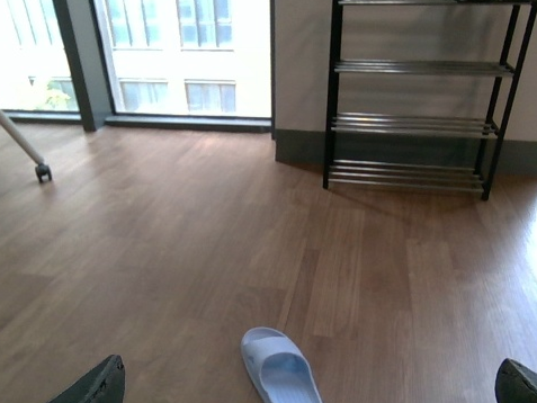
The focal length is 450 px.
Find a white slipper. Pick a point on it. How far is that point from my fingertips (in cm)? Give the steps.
Where the fingertips would meet: at (308, 370), depth ≈ 10.0 cm
White slipper: at (279, 372), depth ≈ 72.5 cm
Forward = object depth - fingertip depth = 72.5 - 10.0 = 62.5 cm
Right of the fingertips ≈ 0.2 cm
Down from the fingertips ≈ 14.3 cm
Straight-line distance = √(forward² + right² + down²) = √(62.5² + 0.2² + 14.3²) = 64.1 cm
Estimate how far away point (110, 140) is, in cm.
189.0
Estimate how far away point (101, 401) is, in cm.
8.6
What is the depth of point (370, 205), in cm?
133.8
